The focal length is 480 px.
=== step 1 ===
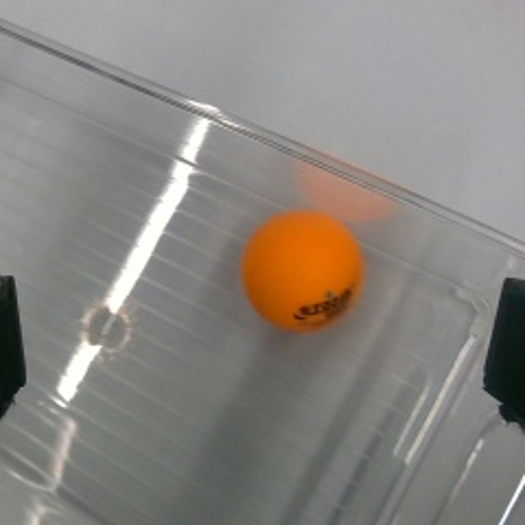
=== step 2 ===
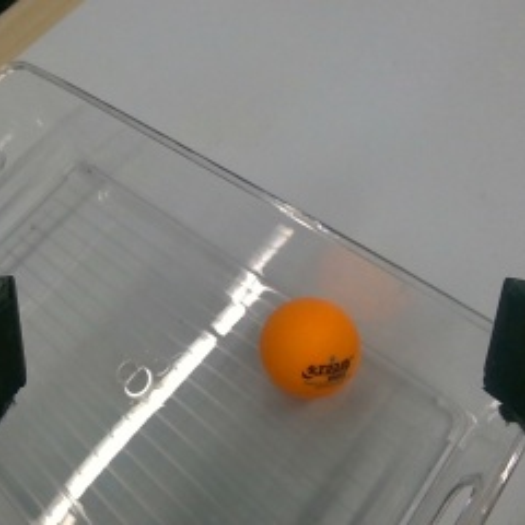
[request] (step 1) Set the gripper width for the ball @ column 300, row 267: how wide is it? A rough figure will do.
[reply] 4 centimetres
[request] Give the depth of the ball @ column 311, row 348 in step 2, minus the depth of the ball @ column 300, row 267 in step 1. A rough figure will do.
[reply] 3 centimetres
